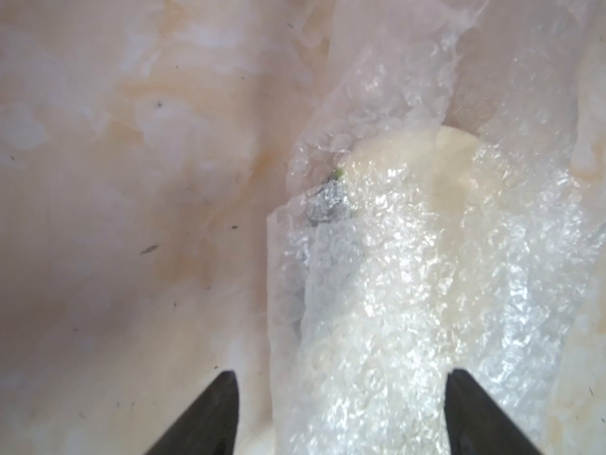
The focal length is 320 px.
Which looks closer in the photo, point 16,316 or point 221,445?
point 221,445

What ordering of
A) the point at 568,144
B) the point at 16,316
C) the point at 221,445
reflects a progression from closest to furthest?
the point at 221,445 → the point at 16,316 → the point at 568,144

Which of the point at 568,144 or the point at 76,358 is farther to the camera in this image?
the point at 568,144

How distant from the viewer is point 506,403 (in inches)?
6.66

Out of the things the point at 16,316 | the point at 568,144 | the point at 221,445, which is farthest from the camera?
the point at 568,144

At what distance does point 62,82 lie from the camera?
0.14 metres

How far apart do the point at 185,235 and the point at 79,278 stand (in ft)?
0.13

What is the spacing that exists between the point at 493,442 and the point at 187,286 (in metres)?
0.12

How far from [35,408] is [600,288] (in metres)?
0.30

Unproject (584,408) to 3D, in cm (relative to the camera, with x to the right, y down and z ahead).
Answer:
(18.1, 10.8, 19.2)

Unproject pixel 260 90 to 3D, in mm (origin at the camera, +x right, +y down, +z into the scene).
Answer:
(-19, -61, 152)

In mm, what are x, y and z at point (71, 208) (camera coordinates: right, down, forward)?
(-90, -8, 137)

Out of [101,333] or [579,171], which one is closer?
[101,333]

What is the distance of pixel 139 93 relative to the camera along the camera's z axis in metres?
0.14

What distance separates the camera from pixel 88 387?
0.14 metres

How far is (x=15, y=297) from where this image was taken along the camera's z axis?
13.4cm

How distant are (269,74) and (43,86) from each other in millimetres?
89

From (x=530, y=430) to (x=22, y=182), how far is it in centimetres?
27.1

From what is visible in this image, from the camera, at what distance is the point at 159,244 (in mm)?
143

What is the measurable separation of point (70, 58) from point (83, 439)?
0.14 meters

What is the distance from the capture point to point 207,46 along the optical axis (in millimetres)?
147

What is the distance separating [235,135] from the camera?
150mm

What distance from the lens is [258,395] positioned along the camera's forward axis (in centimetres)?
15.1
